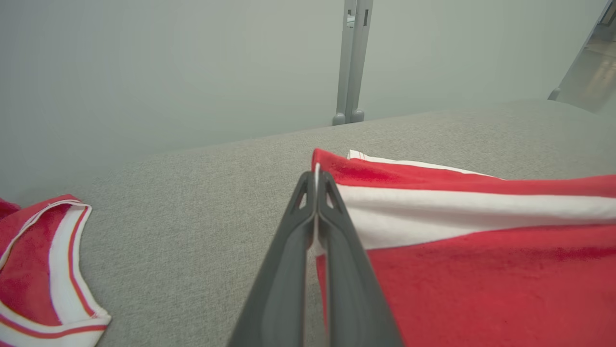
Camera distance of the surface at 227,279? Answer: Roughly 7 inches.
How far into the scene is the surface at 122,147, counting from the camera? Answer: The surface at 122,147 sits about 22 inches away.
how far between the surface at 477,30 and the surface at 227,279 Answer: Estimated: 35 inches.
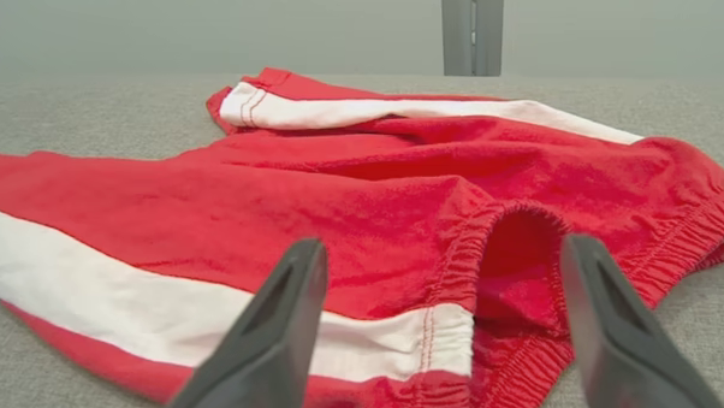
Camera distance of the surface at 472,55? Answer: Roughly 29 inches.
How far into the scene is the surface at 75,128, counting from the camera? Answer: The surface at 75,128 sits about 16 inches away.
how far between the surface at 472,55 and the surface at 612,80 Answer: Estimated: 13 inches.
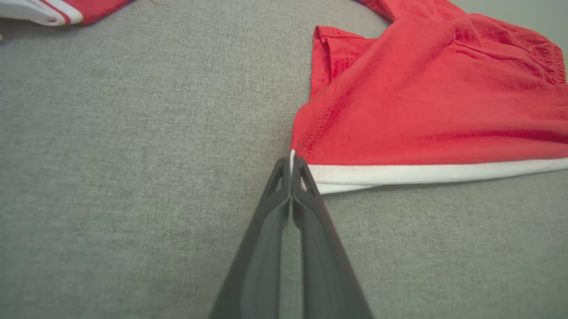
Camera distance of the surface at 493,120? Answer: Roughly 6 inches.
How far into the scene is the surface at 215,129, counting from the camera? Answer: The surface at 215,129 sits about 5 inches away.
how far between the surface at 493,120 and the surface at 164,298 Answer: Estimated: 10 inches.
